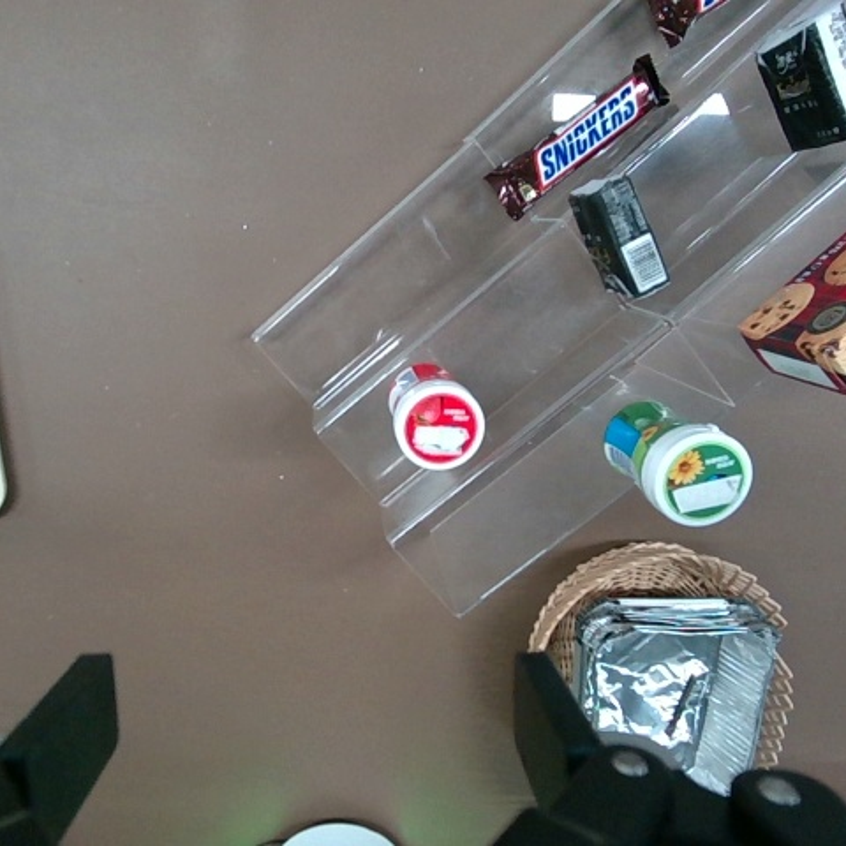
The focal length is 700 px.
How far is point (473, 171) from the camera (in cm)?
53.8
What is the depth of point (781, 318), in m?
0.384
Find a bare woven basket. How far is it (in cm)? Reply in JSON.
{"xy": [640, 568], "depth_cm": 62.0}
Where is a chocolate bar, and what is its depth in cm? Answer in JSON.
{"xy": [526, 177], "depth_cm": 46.8}
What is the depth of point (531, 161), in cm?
46.4
